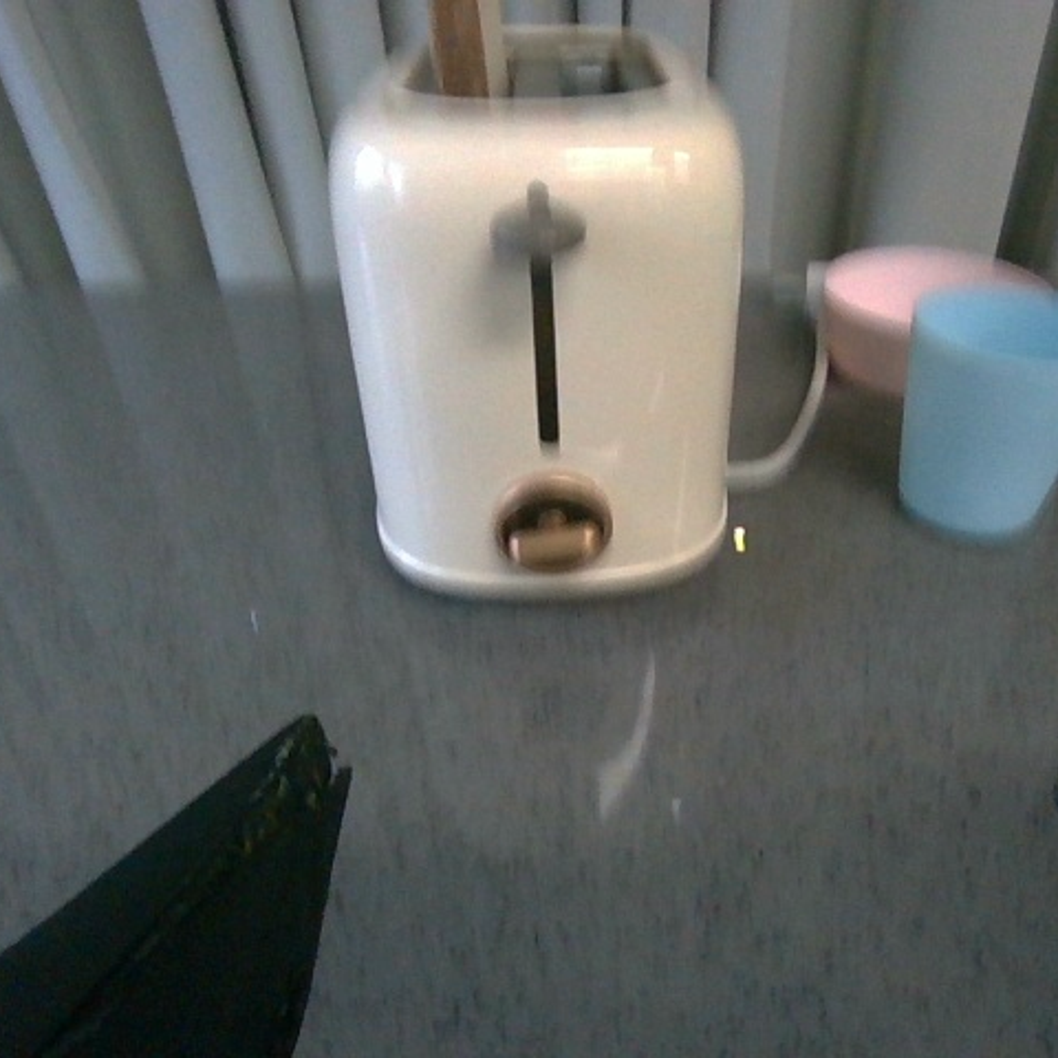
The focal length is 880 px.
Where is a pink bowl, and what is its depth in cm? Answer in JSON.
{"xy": [856, 276], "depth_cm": 49.1}
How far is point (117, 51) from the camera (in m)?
0.520
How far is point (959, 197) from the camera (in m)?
0.576
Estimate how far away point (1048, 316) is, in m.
0.348
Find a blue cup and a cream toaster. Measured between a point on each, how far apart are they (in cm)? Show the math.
Blue cup: at (988, 391), depth ≈ 31.1 cm
Cream toaster: at (538, 241), depth ≈ 21.1 cm
Difference in the image plane ≈ 15.3 cm
Depth difference = 31.1 - 21.1 = 10.0 cm
Distance = sqrt(difference in the image plane^2 + depth difference^2) = sqrt(15.3^2 + 10.0^2) = 18.3 cm
